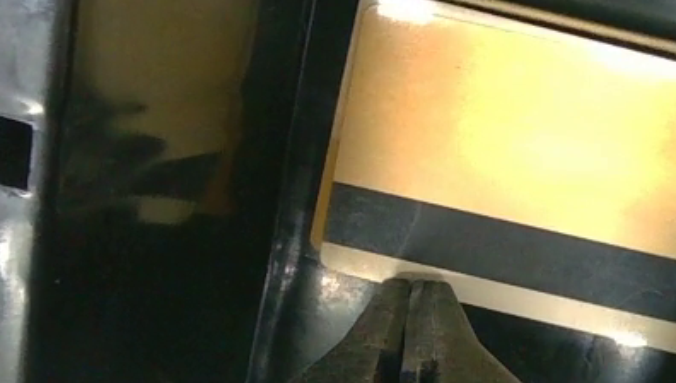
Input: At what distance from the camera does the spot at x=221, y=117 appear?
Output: approx. 116 mm
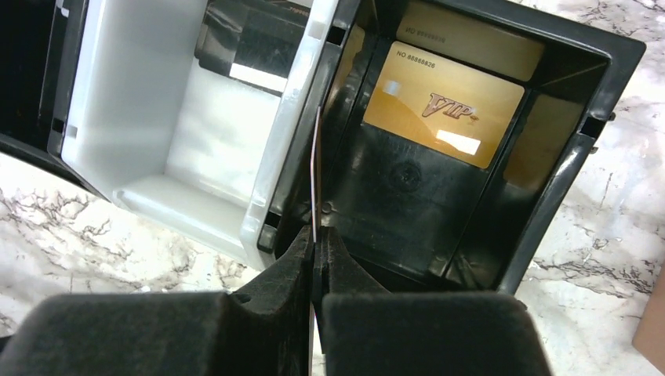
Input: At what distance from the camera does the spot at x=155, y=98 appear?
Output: approx. 223 mm
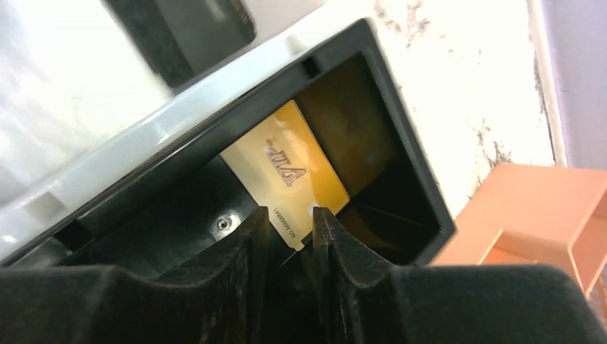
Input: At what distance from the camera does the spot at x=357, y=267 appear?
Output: approx. 76 mm
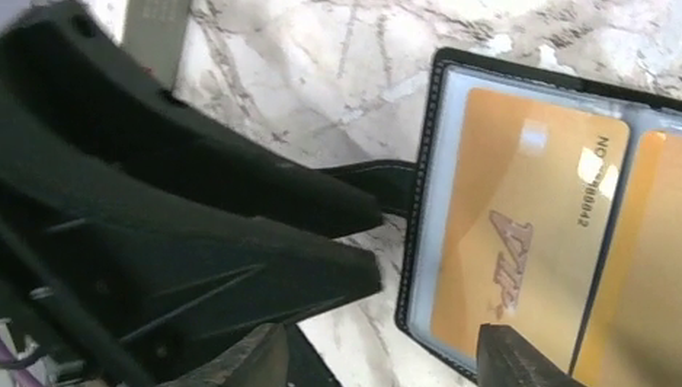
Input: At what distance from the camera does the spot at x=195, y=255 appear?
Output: approx. 191 mm
